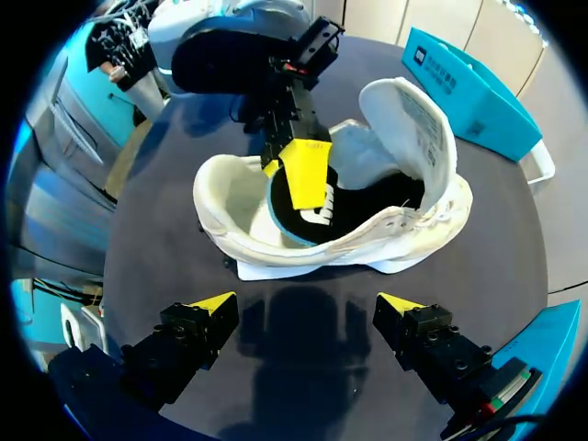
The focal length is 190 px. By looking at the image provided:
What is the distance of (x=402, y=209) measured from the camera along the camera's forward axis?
0.10 m

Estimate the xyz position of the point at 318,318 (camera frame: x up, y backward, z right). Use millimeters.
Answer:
(-94, -180, 11)

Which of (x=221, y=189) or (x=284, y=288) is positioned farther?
(x=284, y=288)

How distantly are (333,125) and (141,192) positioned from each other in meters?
0.33

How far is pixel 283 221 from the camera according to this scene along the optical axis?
0.359ft

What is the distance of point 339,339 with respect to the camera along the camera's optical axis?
17.3 centimetres

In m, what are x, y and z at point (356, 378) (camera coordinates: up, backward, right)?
(-0.164, -0.156, 0.053)

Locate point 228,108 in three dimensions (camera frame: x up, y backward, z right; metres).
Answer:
(0.212, -0.282, -0.143)

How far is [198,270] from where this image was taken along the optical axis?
19.4cm

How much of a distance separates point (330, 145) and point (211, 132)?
10.02 inches

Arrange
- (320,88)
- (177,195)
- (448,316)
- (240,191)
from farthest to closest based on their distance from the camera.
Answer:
(320,88), (177,195), (240,191), (448,316)

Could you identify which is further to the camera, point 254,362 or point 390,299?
point 254,362

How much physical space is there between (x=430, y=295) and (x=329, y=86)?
38.4 cm

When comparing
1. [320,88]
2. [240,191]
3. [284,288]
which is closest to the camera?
[240,191]

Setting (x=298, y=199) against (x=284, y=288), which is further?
(x=284, y=288)

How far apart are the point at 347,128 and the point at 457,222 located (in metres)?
0.14

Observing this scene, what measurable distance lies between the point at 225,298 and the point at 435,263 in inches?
8.89

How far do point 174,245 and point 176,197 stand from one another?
0.232ft

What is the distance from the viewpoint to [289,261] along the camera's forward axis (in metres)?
0.12

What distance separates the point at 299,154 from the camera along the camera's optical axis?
9.8 centimetres

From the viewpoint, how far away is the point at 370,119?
0.11m

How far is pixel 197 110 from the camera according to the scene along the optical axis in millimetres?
288

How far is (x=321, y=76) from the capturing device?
0.32 metres
